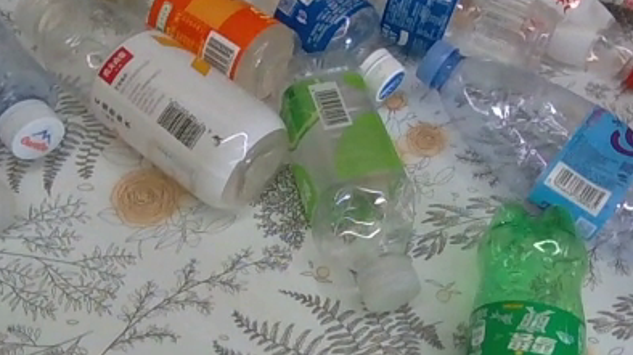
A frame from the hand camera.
### How wide should I open the fingers to get around the white cap at (29, 129), in cm? Number only.
3.2

### whats closer to the camera the orange-and-white label at (216, 24) or the green bottle
green bottle

### How much distance separates the camera from the white cap at (29, 129), in cm? Number only.
34.7

